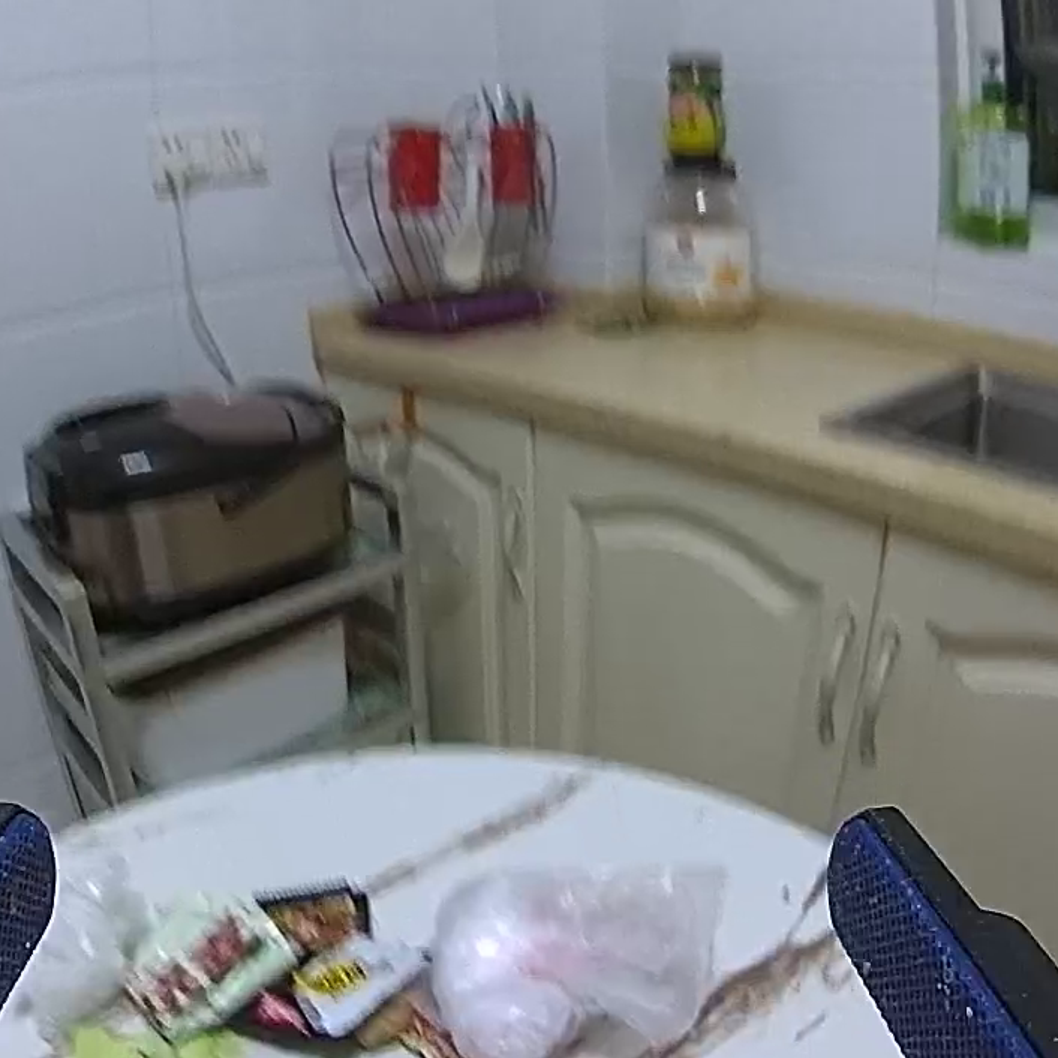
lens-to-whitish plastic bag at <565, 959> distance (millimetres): 362
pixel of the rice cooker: <188, 501>
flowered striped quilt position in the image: no flowered striped quilt visible
